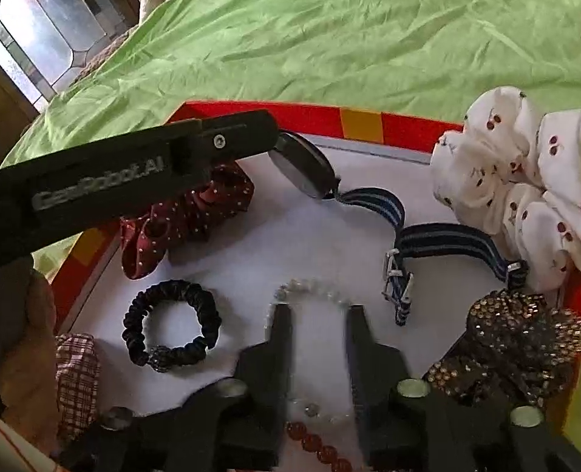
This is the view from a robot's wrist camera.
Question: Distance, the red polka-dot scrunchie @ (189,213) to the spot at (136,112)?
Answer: about 18.5 centimetres

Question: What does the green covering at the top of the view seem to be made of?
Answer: Thin woven fabric

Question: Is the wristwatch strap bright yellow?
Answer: No, the strap is dark with lighter stripes.

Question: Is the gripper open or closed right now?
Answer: The gripper is open.

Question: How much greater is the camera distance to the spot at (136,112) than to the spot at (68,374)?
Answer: about 16.0 centimetres

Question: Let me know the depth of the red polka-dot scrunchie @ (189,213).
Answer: about 19.5 centimetres

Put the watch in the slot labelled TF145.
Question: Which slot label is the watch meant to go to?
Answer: The watch goes to the slot labelled TF145.

